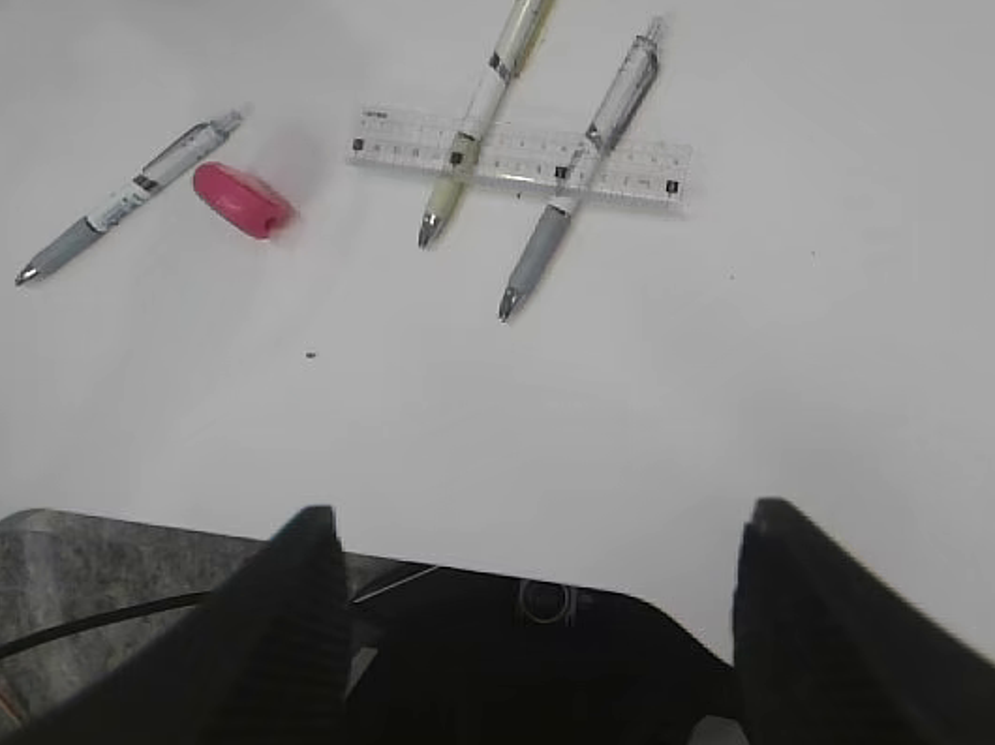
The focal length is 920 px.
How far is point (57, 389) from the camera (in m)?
0.48
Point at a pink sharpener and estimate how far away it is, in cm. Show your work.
Position in the image: (241, 199)
Edges: (199, 165), (280, 229)
Apparent size = sqrt((280 - 199)^2 + (229 - 165)^2) = 103 px
True size: about 4.7 cm
Depth = focal length * true size / apparent size = 920 * 4.7 / 103 = 42.0 cm
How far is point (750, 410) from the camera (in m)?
0.38
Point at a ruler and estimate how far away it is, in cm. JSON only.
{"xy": [526, 154], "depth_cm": 41.4}
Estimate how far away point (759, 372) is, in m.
0.38
